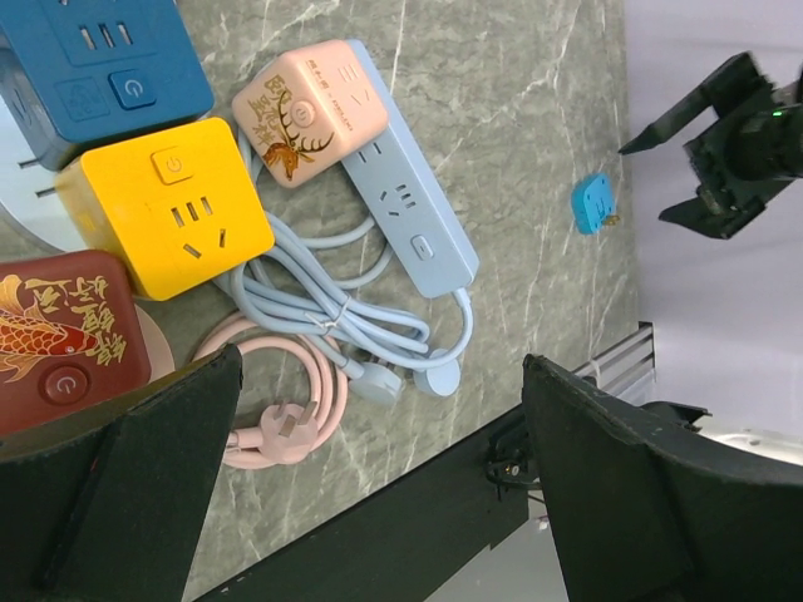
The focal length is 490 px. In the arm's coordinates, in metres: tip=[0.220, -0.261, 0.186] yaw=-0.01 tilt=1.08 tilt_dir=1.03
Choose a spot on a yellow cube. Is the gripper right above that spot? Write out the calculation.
Yellow cube: at (170, 207)
Where the gripper would land: (178, 328)
Offset right in the image ≈ -0.034 m
Offset up in the image ≈ 0.054 m
Image right, in the arm's axes = (cos(yaw), sin(yaw)) = (cos(-0.01), sin(-0.01)) = (1.000, -0.010)
Image up, in the arm's axes = (-sin(yaw), cos(yaw)) = (0.010, 1.000)
Move = offset right * image right + offset up * image up = -0.034 * (1.000, -0.010) + 0.054 * (0.010, 1.000) = (-0.033, 0.054) m
Goal = tip + move = (0.220, -0.261) + (-0.033, 0.054) = (0.187, -0.207) m
Length of the move = sqrt((-0.033)^2 + 0.054^2) = 0.063 m
Lined up (within 0.02 m)? 0.063 >= 0.02, so no
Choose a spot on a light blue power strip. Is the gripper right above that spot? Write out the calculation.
Light blue power strip: at (402, 201)
Where the gripper would land: (178, 328)
Offset right in the image ≈ 0.123 m
Offset up in the image ≈ 0.081 m
Image right, in the arm's axes = (cos(yaw), sin(yaw)) = (cos(-0.01), sin(-0.01)) = (1.000, -0.010)
Image up, in the arm's axes = (-sin(yaw), cos(yaw)) = (0.010, 1.000)
Move = offset right * image right + offset up * image up = 0.123 * (1.000, -0.010) + 0.081 * (0.010, 1.000) = (0.124, 0.080) m
Goal = tip + move = (0.220, -0.261) + (0.124, 0.080) = (0.344, -0.181) m
Length of the move = sqrt(0.124^2 + 0.080^2) = 0.148 m
Lined up (within 0.02 m)? 0.148 >= 0.02, so no
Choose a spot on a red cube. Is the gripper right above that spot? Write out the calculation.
Red cube: at (57, 332)
Where the gripper would land: (178, 328)
Offset right in the image ≈ -0.069 m
Offset up in the image ≈ 0.006 m
Image right, in the arm's axes = (cos(yaw), sin(yaw)) = (cos(-0.01), sin(-0.01)) = (1.000, -0.010)
Image up, in the arm's axes = (-sin(yaw), cos(yaw)) = (0.010, 1.000)
Move = offset right * image right + offset up * image up = -0.069 * (1.000, -0.010) + 0.006 * (0.010, 1.000) = (-0.069, 0.007) m
Goal = tip + move = (0.220, -0.261) + (-0.069, 0.007) = (0.151, -0.254) m
Length of the move = sqrt((-0.069)^2 + 0.007^2) = 0.069 m
Lined up (within 0.02 m)? 0.069 >= 0.02, so no
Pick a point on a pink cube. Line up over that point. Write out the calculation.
Pink cube: at (301, 113)
Where the gripper would land: (178, 328)
Offset right in the image ≈ 0.035 m
Offset up in the image ≈ 0.111 m
Image right, in the arm's axes = (cos(yaw), sin(yaw)) = (cos(-0.01), sin(-0.01)) = (1.000, -0.010)
Image up, in the arm's axes = (-sin(yaw), cos(yaw)) = (0.010, 1.000)
Move = offset right * image right + offset up * image up = 0.035 * (1.000, -0.010) + 0.111 * (0.010, 1.000) = (0.036, 0.111) m
Goal = tip + move = (0.220, -0.261) + (0.036, 0.111) = (0.256, -0.150) m
Length of the move = sqrt(0.036^2 + 0.111^2) = 0.117 m
Lined up before the move (within 0.02 m)? 0.117 >= 0.02, so no
